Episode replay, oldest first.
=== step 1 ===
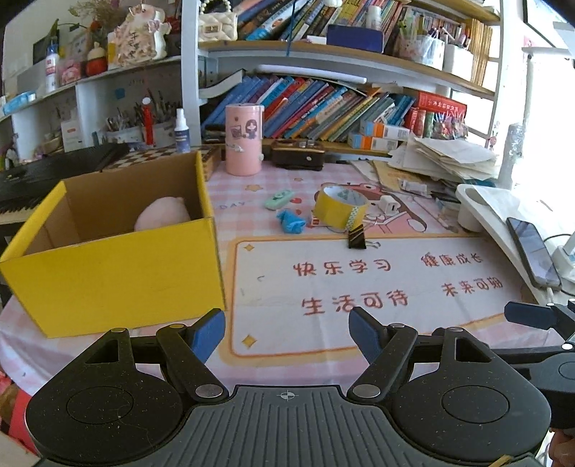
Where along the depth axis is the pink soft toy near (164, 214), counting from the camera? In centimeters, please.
30.8
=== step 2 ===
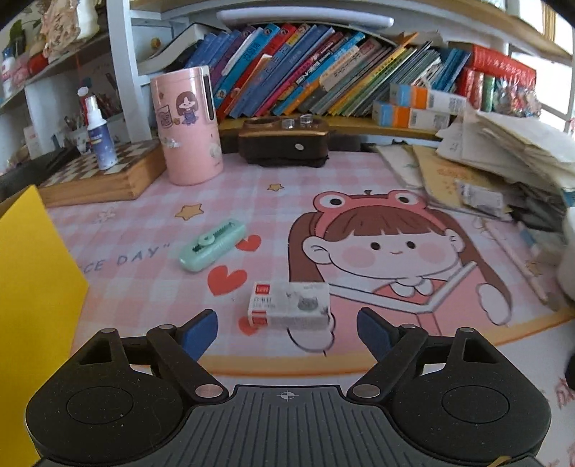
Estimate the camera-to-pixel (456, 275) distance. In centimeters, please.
20.3
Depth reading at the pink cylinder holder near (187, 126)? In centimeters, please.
29.5
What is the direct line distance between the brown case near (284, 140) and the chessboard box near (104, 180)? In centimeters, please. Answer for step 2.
26.7
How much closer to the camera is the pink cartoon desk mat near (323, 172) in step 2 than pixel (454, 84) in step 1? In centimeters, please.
28.6
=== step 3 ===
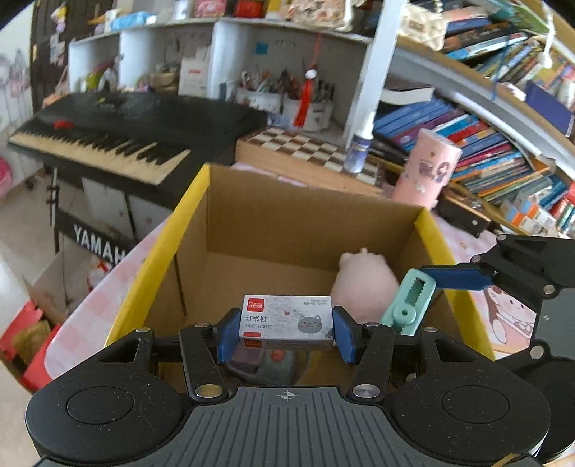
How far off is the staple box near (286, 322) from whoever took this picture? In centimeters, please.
13.9
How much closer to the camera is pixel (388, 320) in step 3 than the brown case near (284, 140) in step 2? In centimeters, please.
19.6
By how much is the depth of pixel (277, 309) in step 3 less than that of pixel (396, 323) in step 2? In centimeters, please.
2.8
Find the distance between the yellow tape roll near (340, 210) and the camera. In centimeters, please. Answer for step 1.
39.2
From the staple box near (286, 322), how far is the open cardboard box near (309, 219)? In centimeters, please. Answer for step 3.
15.2
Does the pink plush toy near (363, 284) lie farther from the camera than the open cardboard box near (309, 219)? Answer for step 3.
no
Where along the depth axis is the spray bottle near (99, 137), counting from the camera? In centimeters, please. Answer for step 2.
29.0
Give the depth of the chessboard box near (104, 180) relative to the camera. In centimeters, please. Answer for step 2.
31.2
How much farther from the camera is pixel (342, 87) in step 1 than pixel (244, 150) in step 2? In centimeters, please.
28.9
